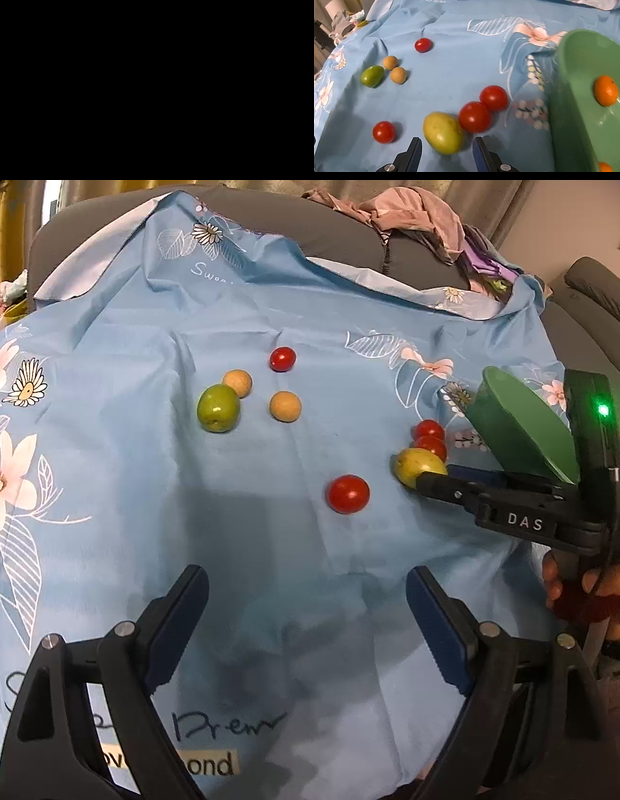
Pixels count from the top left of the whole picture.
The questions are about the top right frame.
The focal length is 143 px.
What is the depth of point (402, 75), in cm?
20.1
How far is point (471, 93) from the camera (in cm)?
17.1
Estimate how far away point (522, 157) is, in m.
0.098
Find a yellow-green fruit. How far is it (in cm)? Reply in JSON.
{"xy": [443, 136], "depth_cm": 11.7}
